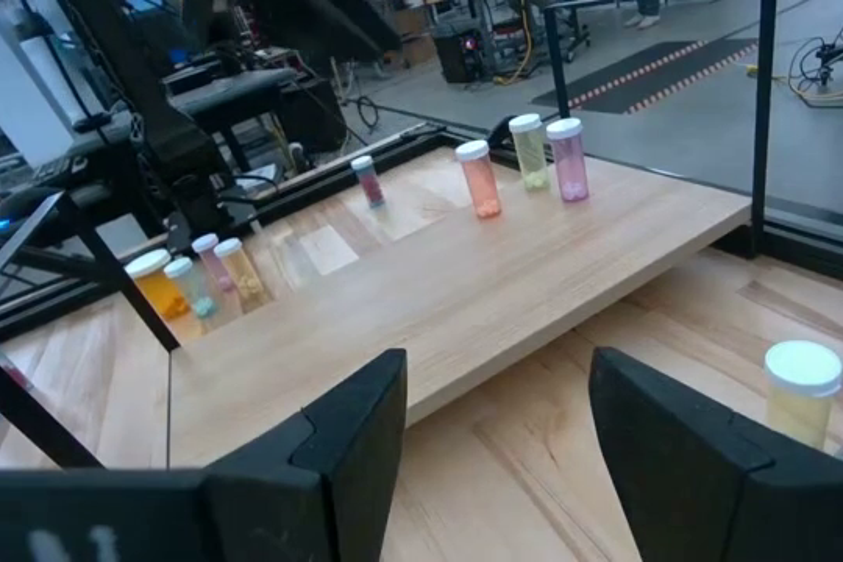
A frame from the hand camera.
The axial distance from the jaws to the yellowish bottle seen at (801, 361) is 84 mm.
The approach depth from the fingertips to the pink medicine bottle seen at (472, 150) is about 317 mm.
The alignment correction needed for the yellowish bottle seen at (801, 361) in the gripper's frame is 129 mm to the right and 46 mm down.
